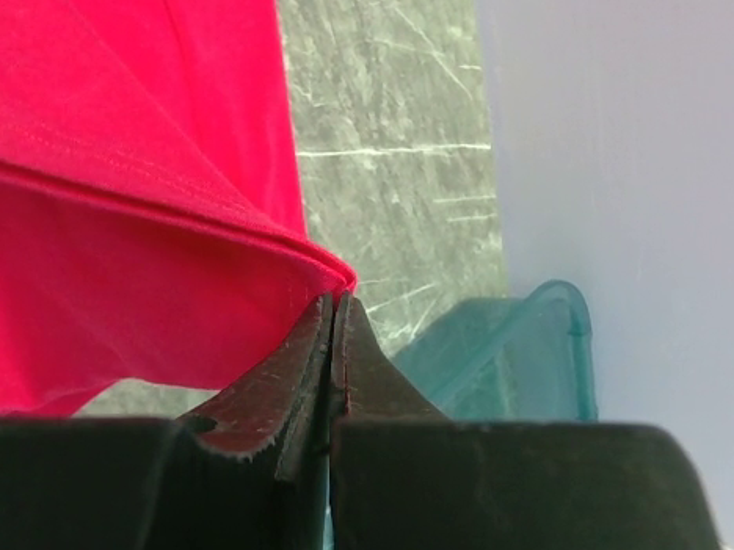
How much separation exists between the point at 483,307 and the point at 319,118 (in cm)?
23.8

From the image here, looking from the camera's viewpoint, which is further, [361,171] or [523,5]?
[523,5]

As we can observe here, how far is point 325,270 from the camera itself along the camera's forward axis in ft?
0.526

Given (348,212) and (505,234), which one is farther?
(505,234)

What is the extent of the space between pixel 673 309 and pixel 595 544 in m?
0.524

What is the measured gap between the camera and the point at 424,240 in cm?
49.2

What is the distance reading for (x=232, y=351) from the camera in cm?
20.7

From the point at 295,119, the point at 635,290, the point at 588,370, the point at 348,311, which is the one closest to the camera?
the point at 348,311

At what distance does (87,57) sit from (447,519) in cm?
25.9

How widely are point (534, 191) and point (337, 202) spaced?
0.205 metres

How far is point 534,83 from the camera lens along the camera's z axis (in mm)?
493

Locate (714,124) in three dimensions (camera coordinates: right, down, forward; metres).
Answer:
(0.239, -0.104, 0.419)

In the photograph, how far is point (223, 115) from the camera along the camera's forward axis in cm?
32.7

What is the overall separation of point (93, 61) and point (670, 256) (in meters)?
0.428

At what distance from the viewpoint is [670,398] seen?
53.6cm

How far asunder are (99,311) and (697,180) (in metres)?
0.409

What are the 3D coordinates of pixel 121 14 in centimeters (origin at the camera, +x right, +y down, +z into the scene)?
(-11.6, -12.3, 28.1)

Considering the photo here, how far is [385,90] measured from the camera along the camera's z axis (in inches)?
16.98

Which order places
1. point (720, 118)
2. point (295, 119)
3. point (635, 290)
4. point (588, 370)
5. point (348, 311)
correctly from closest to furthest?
1. point (348, 311)
2. point (295, 119)
3. point (720, 118)
4. point (635, 290)
5. point (588, 370)

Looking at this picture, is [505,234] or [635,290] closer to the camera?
[635,290]

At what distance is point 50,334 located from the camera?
23.5cm

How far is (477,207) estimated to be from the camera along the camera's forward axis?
0.540m

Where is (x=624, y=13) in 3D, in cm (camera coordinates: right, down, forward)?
(18.2, -18.5, 42.4)
